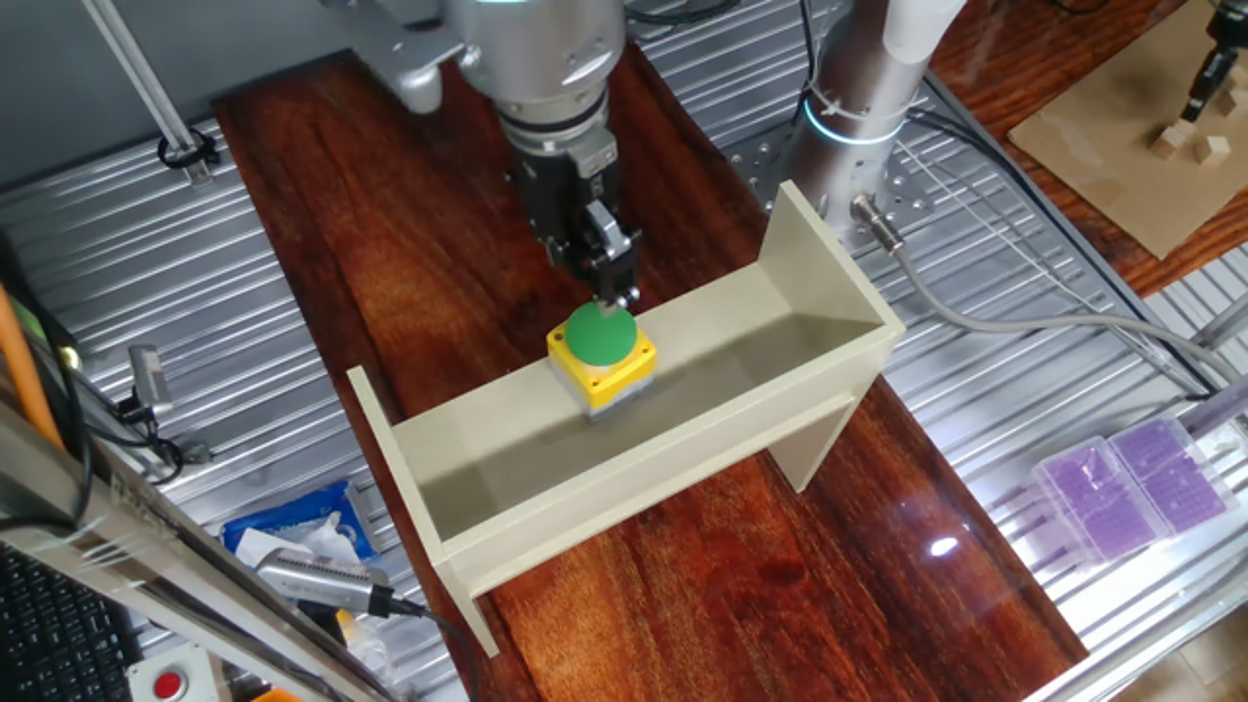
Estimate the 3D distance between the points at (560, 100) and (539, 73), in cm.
2.4
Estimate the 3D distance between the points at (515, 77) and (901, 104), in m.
0.694
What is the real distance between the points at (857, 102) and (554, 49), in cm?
65.3
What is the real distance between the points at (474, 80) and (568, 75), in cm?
5.3
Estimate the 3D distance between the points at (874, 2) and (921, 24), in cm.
5.3
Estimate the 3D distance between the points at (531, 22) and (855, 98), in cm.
66.6
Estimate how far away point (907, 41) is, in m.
0.932
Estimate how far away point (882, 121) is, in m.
1.048
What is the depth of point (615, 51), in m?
0.491
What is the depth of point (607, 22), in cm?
46.9
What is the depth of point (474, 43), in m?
0.458
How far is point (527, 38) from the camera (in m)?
0.446
